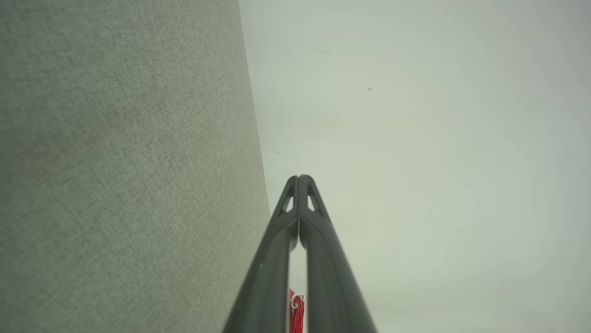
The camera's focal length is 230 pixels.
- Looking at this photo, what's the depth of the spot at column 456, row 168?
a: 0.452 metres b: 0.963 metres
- a
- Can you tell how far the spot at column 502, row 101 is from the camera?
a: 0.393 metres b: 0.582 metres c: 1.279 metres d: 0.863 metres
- a
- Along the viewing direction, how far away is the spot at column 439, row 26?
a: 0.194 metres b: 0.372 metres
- b
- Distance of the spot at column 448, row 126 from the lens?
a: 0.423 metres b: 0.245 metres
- a
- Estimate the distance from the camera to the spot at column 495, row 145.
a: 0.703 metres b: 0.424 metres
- b
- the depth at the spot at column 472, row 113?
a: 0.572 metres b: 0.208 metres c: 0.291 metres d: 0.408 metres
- d
